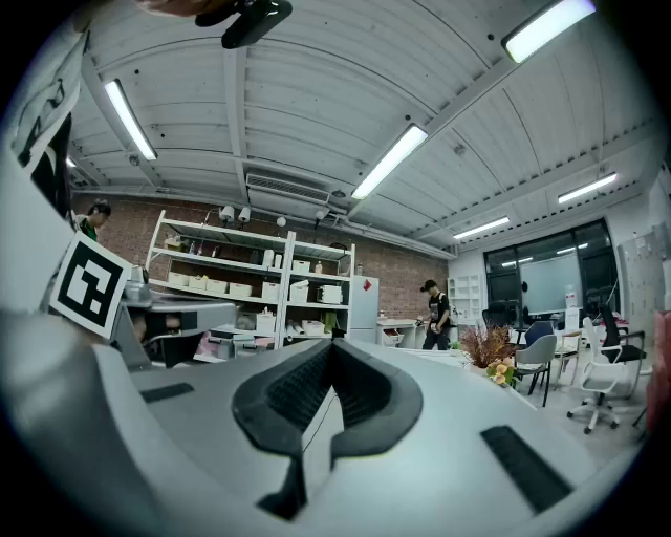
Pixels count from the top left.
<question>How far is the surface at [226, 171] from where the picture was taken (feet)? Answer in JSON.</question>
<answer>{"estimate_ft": 6.8}</answer>
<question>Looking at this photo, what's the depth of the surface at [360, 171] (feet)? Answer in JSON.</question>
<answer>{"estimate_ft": 6.7}</answer>
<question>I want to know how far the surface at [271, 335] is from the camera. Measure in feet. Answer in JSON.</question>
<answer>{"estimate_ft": 5.9}</answer>
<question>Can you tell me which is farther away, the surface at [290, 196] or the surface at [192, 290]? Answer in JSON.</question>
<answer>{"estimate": "surface at [290, 196]"}</answer>
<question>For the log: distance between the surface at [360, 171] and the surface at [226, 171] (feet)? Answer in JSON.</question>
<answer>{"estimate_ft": 6.9}</answer>
